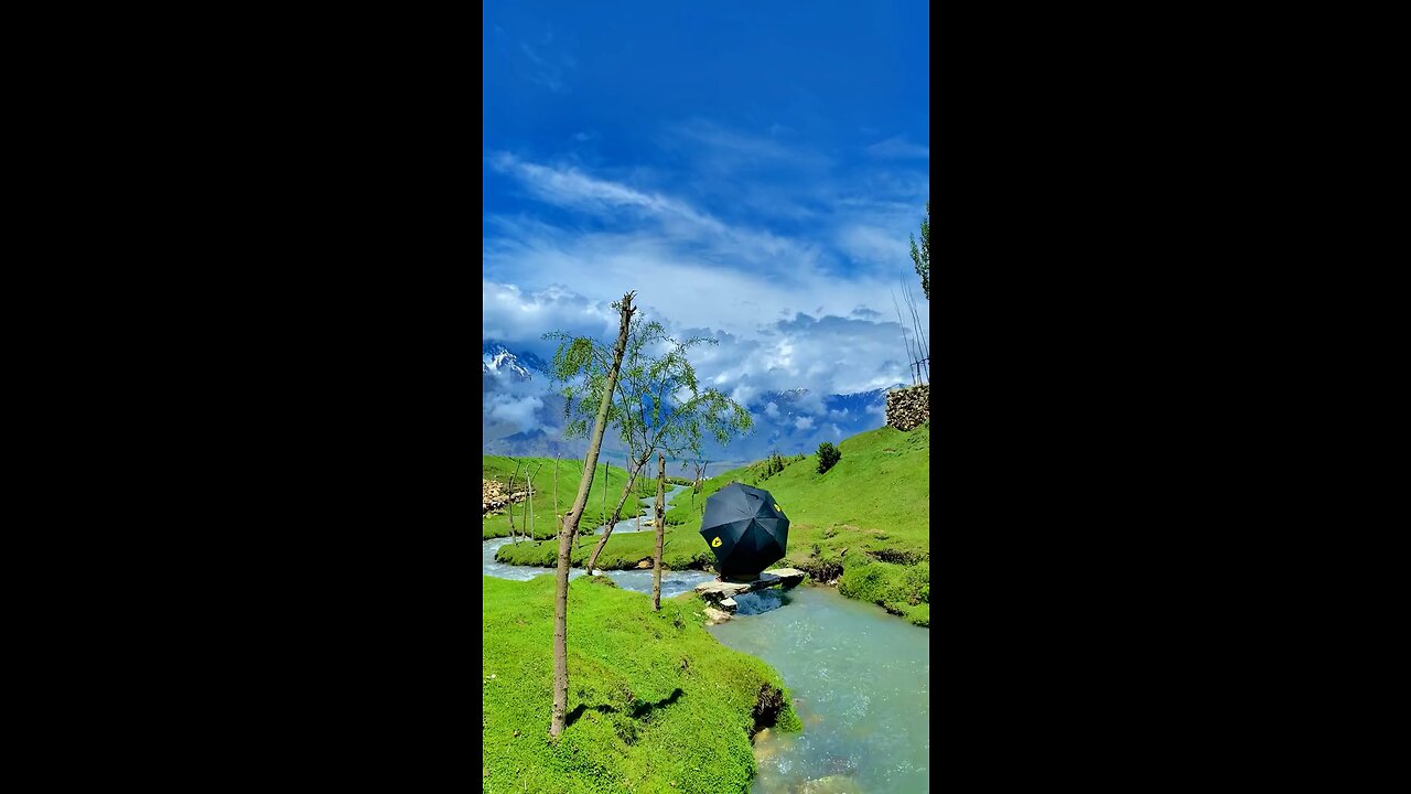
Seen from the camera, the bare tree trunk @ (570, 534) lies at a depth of 4.30 m.
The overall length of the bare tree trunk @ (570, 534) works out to 2.51 m.
